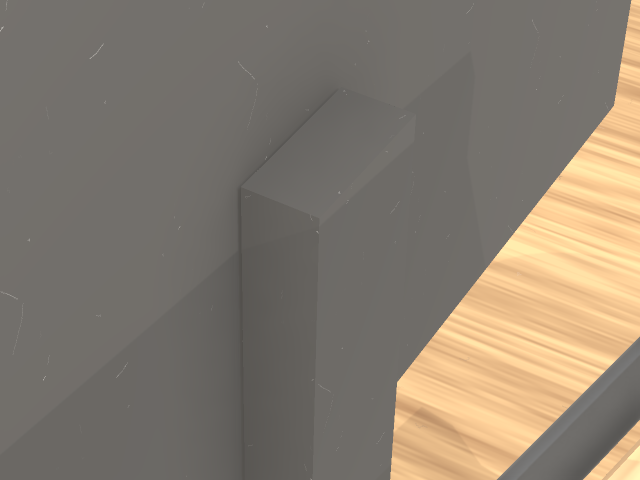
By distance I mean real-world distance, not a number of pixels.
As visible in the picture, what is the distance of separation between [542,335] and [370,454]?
275 mm

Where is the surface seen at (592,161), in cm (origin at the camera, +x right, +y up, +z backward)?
(14.8, 4.3, -93.3)

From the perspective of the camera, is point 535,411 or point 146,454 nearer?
point 146,454

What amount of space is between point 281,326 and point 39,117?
142mm

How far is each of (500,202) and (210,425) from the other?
21.9 centimetres

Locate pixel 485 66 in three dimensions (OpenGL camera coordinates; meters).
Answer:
(0.060, 0.062, -0.616)

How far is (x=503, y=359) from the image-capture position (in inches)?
32.17

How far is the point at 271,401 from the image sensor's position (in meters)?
0.518

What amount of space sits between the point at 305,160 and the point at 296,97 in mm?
19

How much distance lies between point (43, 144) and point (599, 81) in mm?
425

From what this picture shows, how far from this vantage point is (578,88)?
73.2 cm

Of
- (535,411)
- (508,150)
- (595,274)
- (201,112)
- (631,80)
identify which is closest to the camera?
(201,112)

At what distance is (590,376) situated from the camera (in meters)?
0.810

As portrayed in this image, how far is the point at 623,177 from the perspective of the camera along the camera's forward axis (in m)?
0.924

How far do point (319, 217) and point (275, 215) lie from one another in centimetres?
1.5

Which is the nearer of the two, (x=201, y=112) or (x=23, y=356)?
(x=23, y=356)

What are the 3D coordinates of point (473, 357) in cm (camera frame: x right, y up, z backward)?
(7.3, -5.6, -81.8)

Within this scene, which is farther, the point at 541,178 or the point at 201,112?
the point at 541,178

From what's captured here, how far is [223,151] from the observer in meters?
0.456

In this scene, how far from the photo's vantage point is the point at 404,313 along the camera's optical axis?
63.5 cm

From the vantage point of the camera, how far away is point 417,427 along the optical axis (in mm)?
783

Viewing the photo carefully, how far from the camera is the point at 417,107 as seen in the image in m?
0.571

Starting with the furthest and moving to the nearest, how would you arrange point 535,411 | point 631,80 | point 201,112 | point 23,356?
point 631,80 > point 535,411 > point 201,112 > point 23,356
